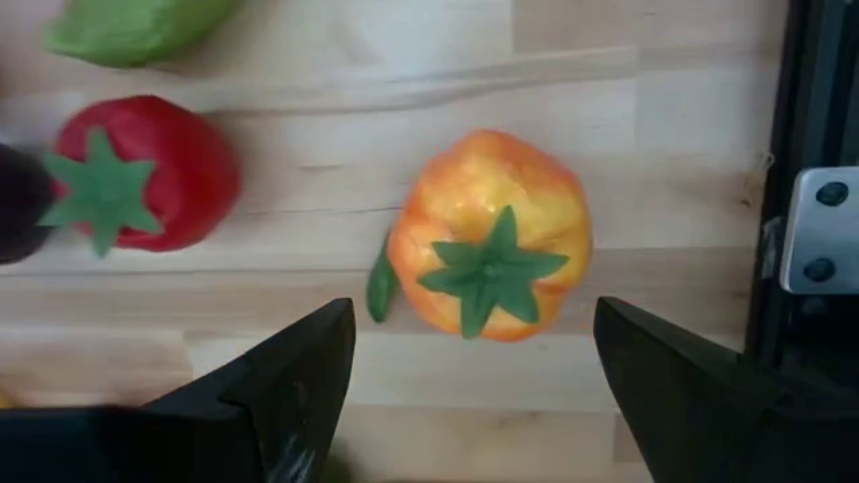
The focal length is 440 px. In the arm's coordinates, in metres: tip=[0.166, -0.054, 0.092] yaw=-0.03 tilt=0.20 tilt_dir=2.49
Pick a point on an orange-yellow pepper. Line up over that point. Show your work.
Orange-yellow pepper: pixel (495, 234)
Where the gripper would land: (487, 269)
Gap right in the picture ≈ 0.003 m
Gap up in the picture ≈ 0.012 m
Picture right, in the arm's axes = (cos(yaw), sin(yaw)) = (cos(-0.03), sin(-0.03)) = (1.000, -0.030)
Picture up, in the arm's axes = (-sin(yaw), cos(yaw)) = (0.030, 1.000)
Move = gap right × picture right + gap up × picture up = 0.003 × (1.000, -0.030) + 0.012 × (0.030, 1.000) = (0.003, 0.012) m
New position = tip + move = (0.166, -0.054) + (0.003, 0.012) = (0.169, -0.042) m
Length of the move = √(0.003² + 0.012²) = 0.012 m
Lined up to begin with (within 0.02 m)? 0.012 < 0.02, so yes
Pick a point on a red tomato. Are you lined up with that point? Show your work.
Red tomato: pixel (136, 176)
Where the gripper would land: (487, 269)
Gap right in the picture ≈ -0.134 m
Gap up in the picture ≈ 0.029 m
Picture right, in the arm's axes = (cos(yaw), sin(yaw)) = (cos(-0.03), sin(-0.03)) = (1.000, -0.030)
Picture up, in the arm's axes = (-sin(yaw), cos(yaw)) = (0.030, 1.000)
Move = gap right × picture right + gap up × picture up = -0.134 × (1.000, -0.030) + 0.029 × (0.030, 1.000) = (-0.133, 0.033) m
New position = tip + move = (0.166, -0.054) + (-0.133, 0.033) = (0.033, -0.021) m
Length of the move = √((-0.133)² + 0.033²) = 0.137 m
Lined up (within 0.02 m)? 0.137 ≥ 0.02, so no
